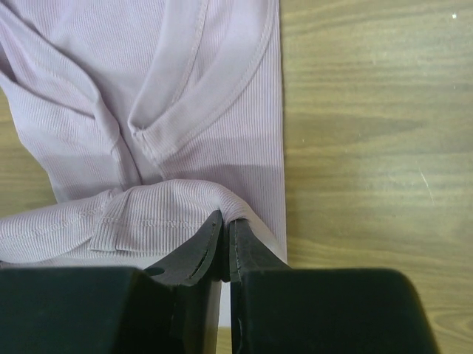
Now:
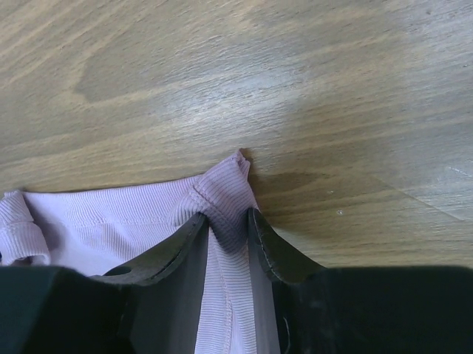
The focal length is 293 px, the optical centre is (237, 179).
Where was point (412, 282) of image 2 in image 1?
on the gripper
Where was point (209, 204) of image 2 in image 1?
moved
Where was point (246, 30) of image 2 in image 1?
out of view
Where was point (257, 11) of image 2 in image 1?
out of view
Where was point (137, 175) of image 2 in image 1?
out of view
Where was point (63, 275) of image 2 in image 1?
on the gripper
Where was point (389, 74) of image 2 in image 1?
out of view
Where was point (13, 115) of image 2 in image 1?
out of view
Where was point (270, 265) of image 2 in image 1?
on the gripper
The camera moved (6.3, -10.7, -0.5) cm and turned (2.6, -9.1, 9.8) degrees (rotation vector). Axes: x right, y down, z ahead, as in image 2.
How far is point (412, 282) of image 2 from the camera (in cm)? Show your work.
In image 1: it moves with the camera, so can't triangulate
Estimated depth ≈ 3.2 cm
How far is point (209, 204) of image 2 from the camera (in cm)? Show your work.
In image 1: it moved, so can't triangulate
Estimated depth ≈ 14.1 cm
